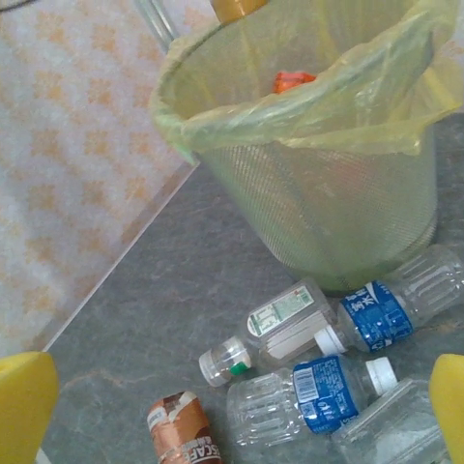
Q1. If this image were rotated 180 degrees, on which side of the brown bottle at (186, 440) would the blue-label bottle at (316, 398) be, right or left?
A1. Left.

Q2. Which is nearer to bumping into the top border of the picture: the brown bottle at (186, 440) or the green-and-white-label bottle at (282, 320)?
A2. The green-and-white-label bottle.

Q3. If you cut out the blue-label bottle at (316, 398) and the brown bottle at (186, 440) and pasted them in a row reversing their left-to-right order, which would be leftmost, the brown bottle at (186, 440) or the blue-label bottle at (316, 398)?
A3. The blue-label bottle.

